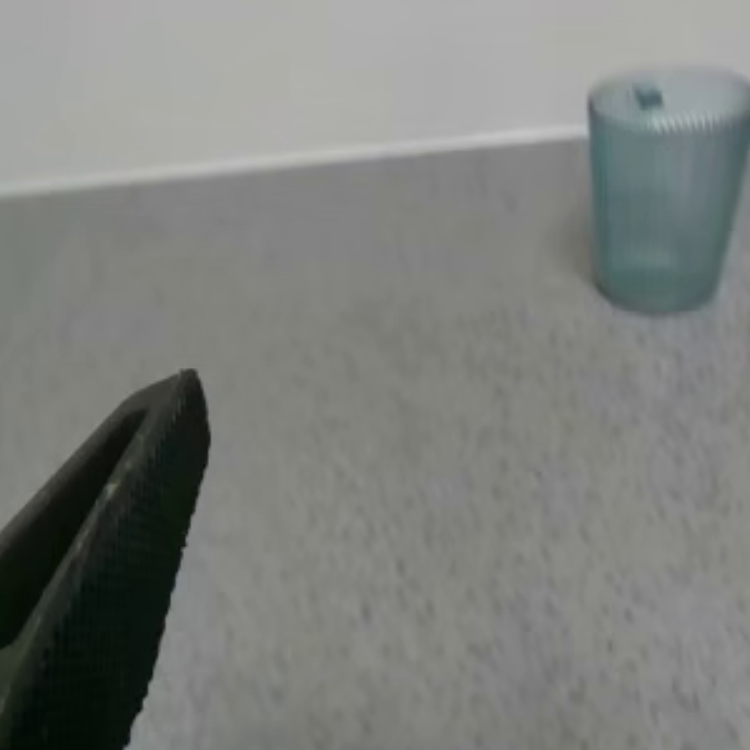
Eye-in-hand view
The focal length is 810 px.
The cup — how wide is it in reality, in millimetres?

roughly 74 mm

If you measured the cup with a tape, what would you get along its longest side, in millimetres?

roughly 135 mm

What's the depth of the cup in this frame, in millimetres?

roughly 393 mm

